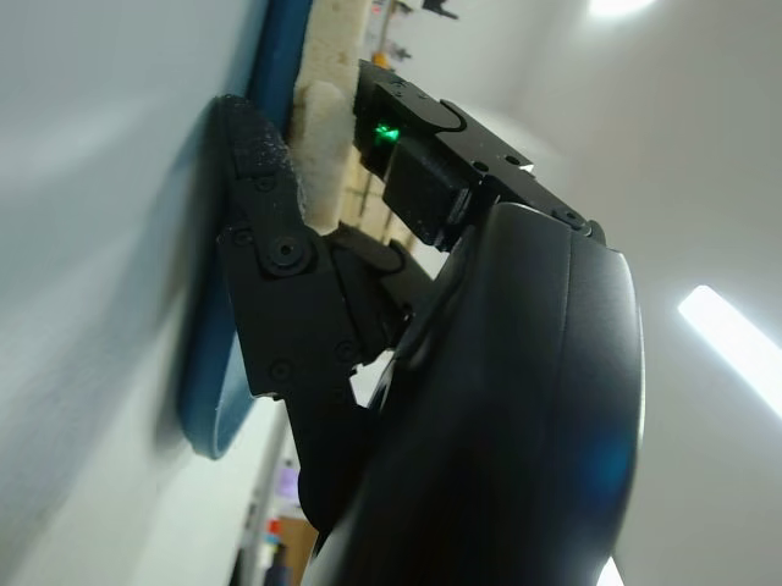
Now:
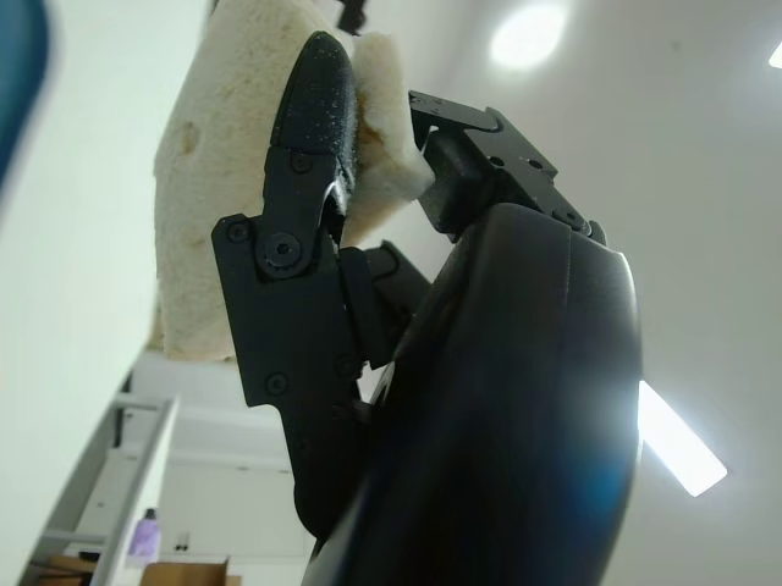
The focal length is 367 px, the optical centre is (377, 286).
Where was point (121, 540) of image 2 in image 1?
[271, 485]
